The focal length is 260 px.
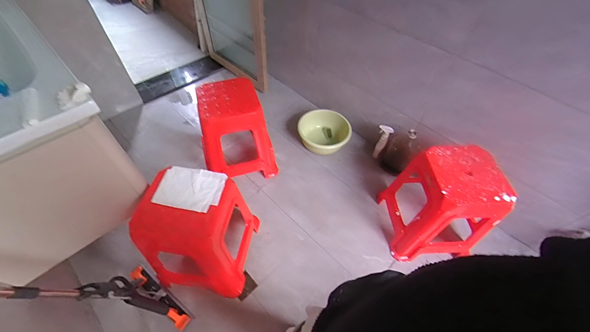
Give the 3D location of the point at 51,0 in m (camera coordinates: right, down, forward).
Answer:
(-1.239, -0.844, 1.323)

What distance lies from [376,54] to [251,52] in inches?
39.08

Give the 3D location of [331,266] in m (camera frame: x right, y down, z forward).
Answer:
(0.179, 0.497, 1.280)

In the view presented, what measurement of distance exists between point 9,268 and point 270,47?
1.91 meters

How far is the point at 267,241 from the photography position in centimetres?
136.5

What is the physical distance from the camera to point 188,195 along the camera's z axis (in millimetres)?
956

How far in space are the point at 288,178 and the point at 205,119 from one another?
23.61 inches

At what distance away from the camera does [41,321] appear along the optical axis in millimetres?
816

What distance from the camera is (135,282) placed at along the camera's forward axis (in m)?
1.10

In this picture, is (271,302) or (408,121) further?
(408,121)

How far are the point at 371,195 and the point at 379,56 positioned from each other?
0.78 metres

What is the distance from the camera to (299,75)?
80.03 inches

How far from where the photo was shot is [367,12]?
50.64 inches

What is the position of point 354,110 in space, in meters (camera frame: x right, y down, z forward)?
(0.396, -0.364, 1.716)

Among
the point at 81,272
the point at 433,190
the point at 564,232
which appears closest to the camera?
the point at 433,190

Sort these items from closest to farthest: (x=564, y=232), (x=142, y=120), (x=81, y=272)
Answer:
1. (x=81, y=272)
2. (x=564, y=232)
3. (x=142, y=120)

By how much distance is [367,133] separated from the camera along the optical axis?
1709 millimetres

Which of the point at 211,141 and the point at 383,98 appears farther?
the point at 383,98

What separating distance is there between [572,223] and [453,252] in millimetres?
609

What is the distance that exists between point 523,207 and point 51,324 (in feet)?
6.73

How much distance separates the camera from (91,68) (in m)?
1.57

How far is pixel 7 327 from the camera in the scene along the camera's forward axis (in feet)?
2.28

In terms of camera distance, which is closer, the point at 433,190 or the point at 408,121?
the point at 433,190
